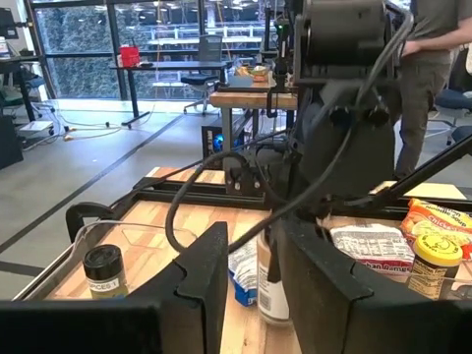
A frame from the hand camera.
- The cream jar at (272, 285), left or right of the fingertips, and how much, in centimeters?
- Right by 4.0 cm
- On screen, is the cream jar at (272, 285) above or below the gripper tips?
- Below
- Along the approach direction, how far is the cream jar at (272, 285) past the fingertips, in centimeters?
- 20.2 cm
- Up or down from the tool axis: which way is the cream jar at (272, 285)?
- Down
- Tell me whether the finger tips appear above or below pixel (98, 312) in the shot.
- Above
